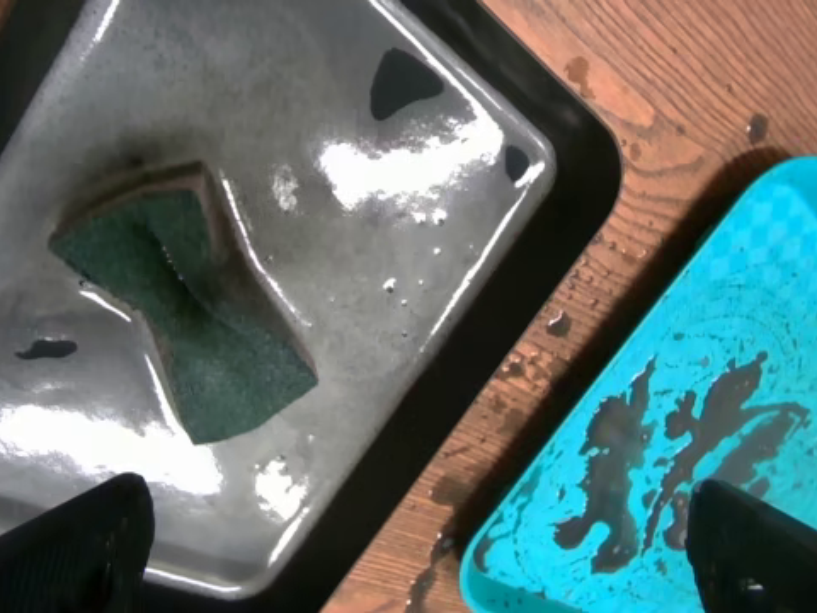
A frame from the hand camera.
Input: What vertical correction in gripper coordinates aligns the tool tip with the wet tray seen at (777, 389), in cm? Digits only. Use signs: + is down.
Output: 12.2
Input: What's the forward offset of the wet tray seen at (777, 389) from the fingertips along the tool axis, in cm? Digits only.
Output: 21.3
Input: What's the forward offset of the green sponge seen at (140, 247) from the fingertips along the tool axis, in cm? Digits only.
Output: 9.0
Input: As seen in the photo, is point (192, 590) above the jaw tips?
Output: no
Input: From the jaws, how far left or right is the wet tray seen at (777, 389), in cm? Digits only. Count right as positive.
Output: 22.1
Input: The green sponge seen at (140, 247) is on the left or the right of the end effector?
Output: left
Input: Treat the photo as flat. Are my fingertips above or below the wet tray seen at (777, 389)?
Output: below
